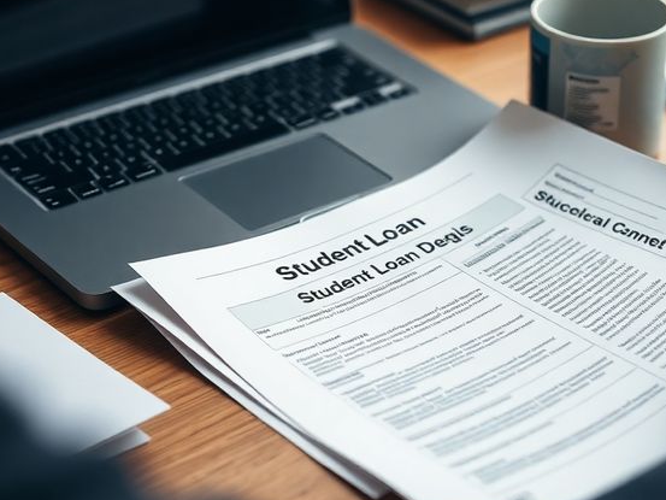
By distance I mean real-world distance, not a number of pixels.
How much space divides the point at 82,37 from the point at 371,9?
0.34m

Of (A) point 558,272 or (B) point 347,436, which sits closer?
(B) point 347,436

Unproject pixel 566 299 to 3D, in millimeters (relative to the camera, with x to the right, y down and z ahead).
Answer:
(150, 32, 735)

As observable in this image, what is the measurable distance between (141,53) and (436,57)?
0.28 m

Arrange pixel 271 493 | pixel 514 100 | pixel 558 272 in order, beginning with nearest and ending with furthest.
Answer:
pixel 271 493, pixel 558 272, pixel 514 100

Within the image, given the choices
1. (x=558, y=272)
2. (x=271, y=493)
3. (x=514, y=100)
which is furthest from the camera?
(x=514, y=100)

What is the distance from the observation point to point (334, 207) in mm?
857

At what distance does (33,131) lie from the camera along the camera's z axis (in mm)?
944

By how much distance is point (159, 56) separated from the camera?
101 cm

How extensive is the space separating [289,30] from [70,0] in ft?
0.67

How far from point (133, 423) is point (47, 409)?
54 millimetres

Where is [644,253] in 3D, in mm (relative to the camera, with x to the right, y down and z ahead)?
(209, 2, 768)

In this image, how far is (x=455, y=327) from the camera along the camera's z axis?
718 millimetres

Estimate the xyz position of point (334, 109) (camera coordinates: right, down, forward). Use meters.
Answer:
(0.00, -0.12, 0.97)

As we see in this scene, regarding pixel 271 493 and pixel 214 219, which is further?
pixel 214 219

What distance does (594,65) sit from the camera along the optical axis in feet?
2.84

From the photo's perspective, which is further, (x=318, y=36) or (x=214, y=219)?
(x=318, y=36)

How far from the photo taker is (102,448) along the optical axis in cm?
65

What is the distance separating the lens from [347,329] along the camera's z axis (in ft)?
2.37

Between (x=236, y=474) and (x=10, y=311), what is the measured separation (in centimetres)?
22

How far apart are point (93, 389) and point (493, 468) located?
24 centimetres

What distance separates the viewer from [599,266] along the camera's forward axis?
0.76 m

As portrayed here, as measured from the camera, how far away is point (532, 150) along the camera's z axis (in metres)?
0.88
